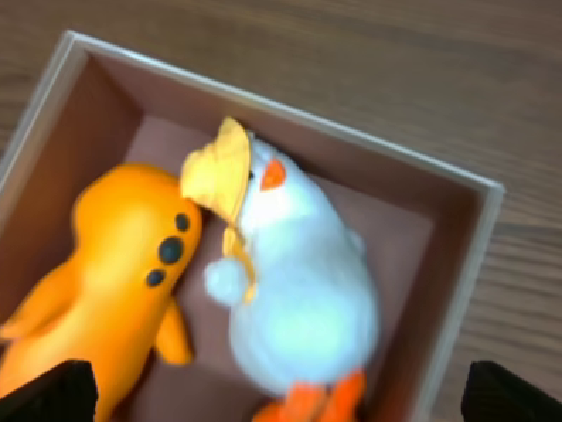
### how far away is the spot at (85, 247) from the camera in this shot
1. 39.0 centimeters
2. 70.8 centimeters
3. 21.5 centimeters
3. 21.5 centimeters

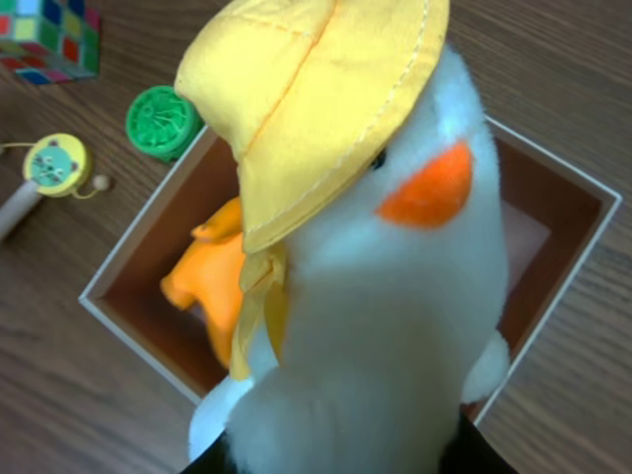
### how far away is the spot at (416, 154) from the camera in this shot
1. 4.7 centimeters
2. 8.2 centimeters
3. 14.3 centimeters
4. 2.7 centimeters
2. 8.2 centimeters

